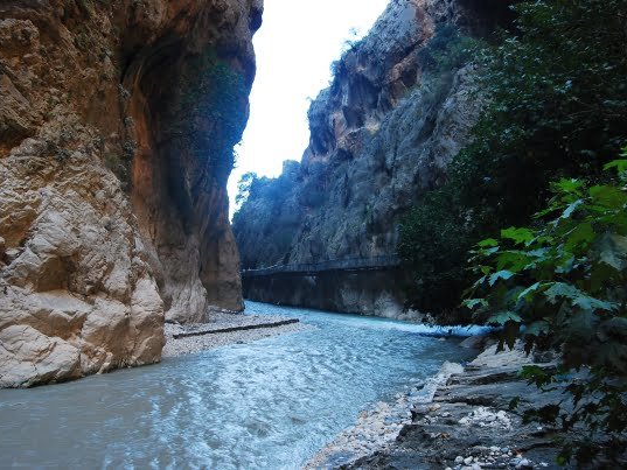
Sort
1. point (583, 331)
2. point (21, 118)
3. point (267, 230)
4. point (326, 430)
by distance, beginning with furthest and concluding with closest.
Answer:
point (267, 230) → point (21, 118) → point (326, 430) → point (583, 331)

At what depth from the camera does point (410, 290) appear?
18013 millimetres

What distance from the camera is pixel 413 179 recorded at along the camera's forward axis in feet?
108

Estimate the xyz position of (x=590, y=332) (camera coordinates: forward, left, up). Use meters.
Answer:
(2.01, -1.15, -0.41)

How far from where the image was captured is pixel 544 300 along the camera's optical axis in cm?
223

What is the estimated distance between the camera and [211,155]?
2196 cm

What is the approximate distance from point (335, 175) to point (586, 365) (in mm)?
50951

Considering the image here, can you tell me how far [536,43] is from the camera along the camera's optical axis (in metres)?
10.2

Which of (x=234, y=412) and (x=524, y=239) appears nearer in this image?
(x=524, y=239)

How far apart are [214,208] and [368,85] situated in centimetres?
2829

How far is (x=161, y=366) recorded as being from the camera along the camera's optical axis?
975 centimetres

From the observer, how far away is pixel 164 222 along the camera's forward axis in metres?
19.7

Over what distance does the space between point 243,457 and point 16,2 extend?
901cm

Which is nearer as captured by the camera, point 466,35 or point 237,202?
point 466,35

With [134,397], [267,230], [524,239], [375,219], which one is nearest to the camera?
[524,239]

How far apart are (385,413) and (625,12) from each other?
7469 mm

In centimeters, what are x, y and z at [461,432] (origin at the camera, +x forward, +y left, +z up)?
(386, -119, -158)

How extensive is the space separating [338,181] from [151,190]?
33.3 m

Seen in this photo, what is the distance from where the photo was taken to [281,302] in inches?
2054

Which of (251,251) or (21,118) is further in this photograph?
(251,251)

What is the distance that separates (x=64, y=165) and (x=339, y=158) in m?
45.6

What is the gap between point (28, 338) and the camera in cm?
721

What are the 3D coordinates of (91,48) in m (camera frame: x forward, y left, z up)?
(10.84, 5.05, 4.25)
